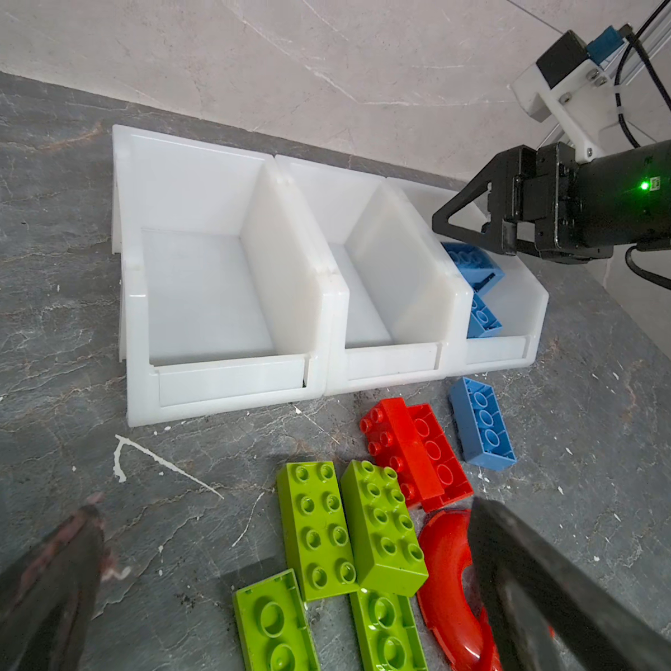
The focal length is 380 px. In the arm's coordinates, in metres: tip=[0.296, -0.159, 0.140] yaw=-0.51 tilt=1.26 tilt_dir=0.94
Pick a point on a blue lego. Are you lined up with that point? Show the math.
Blue lego: at (480, 423)
Spot straight below the gripper: (197, 619)
Error right in the image ≈ 0.201 m
Error up in the image ≈ 0.123 m
Image right, in the arm's axes = (cos(yaw), sin(yaw)) = (cos(-0.51), sin(-0.51)) = (0.873, -0.488)
Image up, in the arm's axes = (-sin(yaw), cos(yaw)) = (0.488, 0.873)
Move = error right × image right + error up × image up = 0.201 × (0.873, -0.488) + 0.123 × (0.488, 0.873) = (0.235, 0.009) m
New position = tip + move = (0.296, -0.159) + (0.235, 0.009) = (0.531, -0.150) m
Length of the move = √(0.235² + 0.009²) = 0.235 m
Lined up (within 0.02 m)? 0.235 ≥ 0.02, so no
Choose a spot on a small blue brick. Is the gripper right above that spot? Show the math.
Small blue brick: at (483, 325)
Spot straight below the gripper: (197, 619)
Error right in the image ≈ 0.220 m
Error up in the image ≈ 0.205 m
Image right, in the arm's axes = (cos(yaw), sin(yaw)) = (cos(-0.51), sin(-0.51)) = (0.873, -0.488)
Image up, in the arm's axes = (-sin(yaw), cos(yaw)) = (0.488, 0.873)
Move = error right × image right + error up × image up = 0.220 × (0.873, -0.488) + 0.205 × (0.488, 0.873) = (0.292, 0.072) m
New position = tip + move = (0.296, -0.159) + (0.292, 0.072) = (0.588, -0.087) m
Length of the move = √(0.292² + 0.072²) = 0.301 m
Lined up (within 0.02 m)? 0.301 ≥ 0.02, so no
